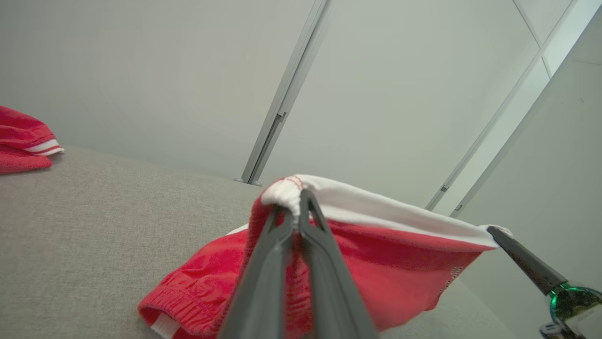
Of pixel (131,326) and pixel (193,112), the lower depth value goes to pixel (131,326).
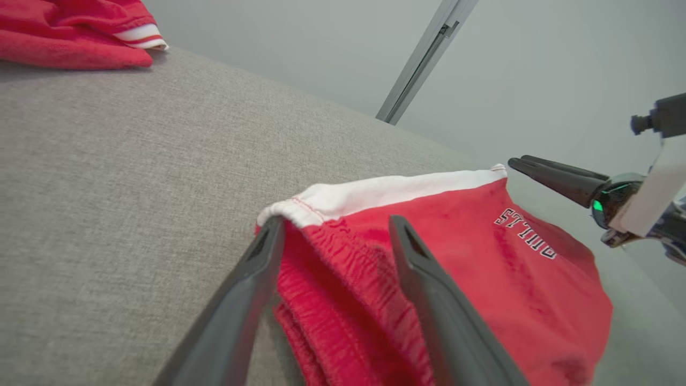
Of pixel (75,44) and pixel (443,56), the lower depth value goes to pixel (75,44).
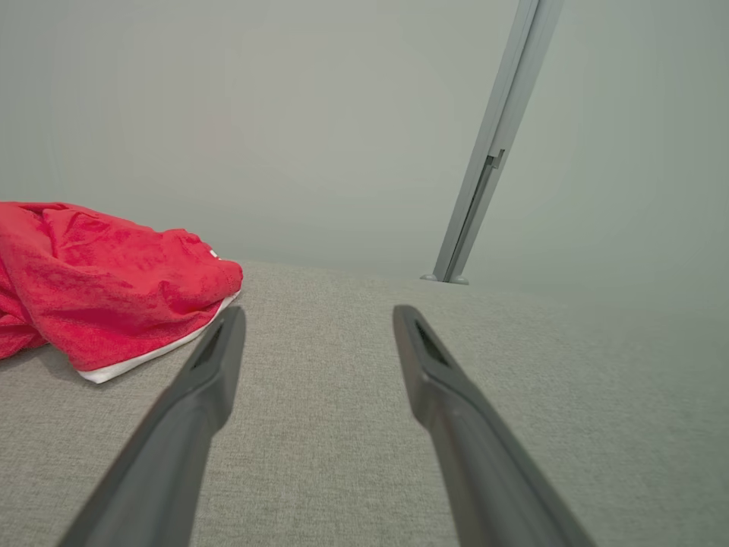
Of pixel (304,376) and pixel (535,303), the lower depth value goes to pixel (304,376).
